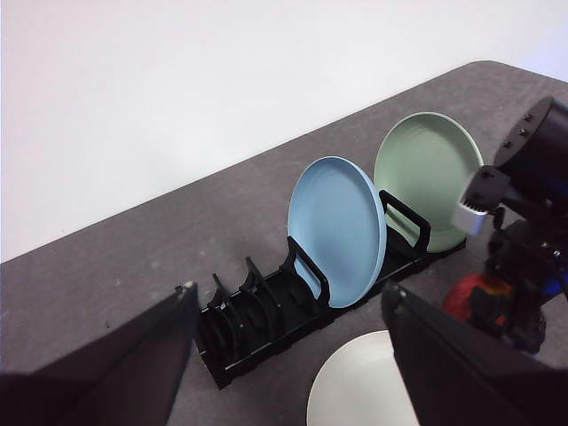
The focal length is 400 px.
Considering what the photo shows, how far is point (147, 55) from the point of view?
71.5 centimetres

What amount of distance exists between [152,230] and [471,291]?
58.2 centimetres

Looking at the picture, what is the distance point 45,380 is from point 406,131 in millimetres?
599

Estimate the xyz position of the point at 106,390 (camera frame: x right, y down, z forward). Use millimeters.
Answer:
(-36, 34, 78)

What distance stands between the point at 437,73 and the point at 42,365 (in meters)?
1.057

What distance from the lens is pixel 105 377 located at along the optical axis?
0.078 meters

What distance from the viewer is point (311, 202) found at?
1.948ft

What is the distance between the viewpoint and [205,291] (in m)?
0.640

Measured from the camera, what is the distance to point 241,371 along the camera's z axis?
0.517 m

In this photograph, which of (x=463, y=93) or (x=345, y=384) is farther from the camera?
(x=463, y=93)

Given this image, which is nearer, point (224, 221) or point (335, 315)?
point (335, 315)

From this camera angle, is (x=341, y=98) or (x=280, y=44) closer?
(x=280, y=44)

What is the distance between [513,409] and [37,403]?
0.251 ft

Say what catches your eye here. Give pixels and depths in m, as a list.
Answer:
- rack [267,311]: 0.557 m

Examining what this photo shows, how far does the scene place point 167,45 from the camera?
2.368 feet

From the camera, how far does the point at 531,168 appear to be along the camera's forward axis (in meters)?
0.318

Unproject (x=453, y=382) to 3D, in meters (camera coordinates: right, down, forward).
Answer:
(0.035, 0.037, 0.088)

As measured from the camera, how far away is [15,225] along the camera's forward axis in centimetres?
75.2
